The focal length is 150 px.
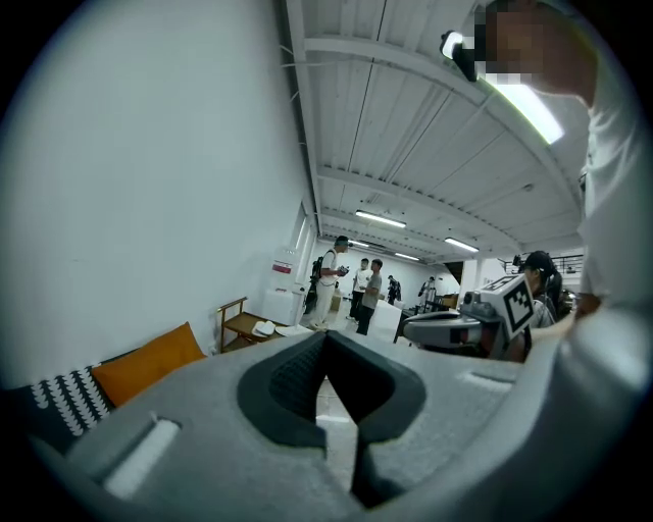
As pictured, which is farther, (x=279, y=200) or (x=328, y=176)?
(x=328, y=176)

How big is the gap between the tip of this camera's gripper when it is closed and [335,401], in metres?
1.689

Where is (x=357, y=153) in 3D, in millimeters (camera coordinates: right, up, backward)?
(498, 1473, -1917)

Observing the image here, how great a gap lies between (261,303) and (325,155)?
231.9cm

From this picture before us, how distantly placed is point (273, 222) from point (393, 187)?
6.654 feet

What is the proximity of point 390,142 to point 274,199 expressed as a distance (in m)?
1.565

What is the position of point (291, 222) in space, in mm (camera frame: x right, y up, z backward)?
(-489, 547, -2372)

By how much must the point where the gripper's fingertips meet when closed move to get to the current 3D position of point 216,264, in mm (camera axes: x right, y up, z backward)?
(-710, 5, -803)

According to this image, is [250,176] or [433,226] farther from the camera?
[433,226]

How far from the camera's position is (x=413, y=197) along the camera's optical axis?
2336 millimetres

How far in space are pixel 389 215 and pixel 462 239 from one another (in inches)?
89.74

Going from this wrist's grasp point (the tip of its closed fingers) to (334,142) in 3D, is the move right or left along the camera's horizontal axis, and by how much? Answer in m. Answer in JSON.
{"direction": "right", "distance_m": 0.152}

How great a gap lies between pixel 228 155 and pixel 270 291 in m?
1.219

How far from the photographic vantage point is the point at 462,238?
330.7 cm

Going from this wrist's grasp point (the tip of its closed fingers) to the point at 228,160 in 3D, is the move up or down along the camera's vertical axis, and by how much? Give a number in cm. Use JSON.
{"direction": "up", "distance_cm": 63.8}

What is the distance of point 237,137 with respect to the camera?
2.450 feet

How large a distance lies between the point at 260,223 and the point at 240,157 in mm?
659

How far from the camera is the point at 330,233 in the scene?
15.005 feet

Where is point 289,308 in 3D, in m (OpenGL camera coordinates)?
(-0.334, -0.516, -1.497)

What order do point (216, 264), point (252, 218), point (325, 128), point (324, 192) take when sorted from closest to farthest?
point (216, 264) < point (252, 218) < point (325, 128) < point (324, 192)

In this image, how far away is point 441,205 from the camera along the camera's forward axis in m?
2.319

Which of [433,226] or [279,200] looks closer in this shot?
[279,200]

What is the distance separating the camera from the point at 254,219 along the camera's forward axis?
1.279 meters

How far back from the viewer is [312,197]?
11.474ft

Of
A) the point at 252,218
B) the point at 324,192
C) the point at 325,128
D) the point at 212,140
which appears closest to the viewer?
the point at 212,140

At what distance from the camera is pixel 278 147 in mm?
1282

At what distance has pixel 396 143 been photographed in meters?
1.539
